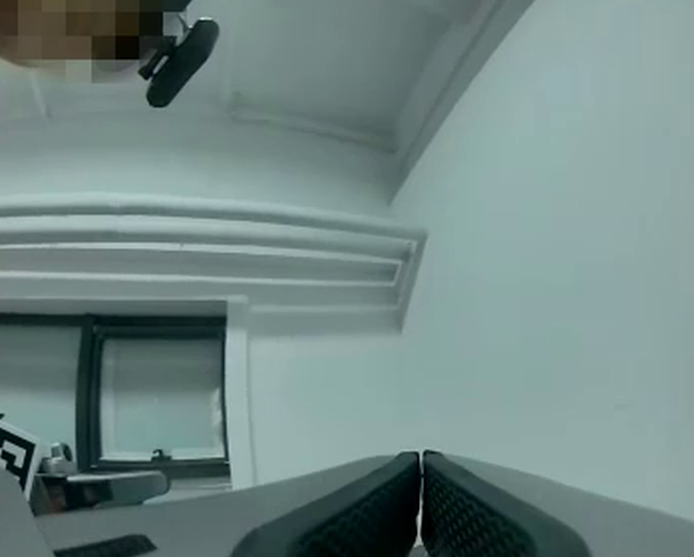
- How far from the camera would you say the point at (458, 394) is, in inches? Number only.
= 49.0
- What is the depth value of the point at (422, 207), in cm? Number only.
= 167.7
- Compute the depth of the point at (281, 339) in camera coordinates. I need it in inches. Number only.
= 67.0
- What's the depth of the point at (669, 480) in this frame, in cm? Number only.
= 35.7
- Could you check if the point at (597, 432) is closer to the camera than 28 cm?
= Nope
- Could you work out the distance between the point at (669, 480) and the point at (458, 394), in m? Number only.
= 0.921
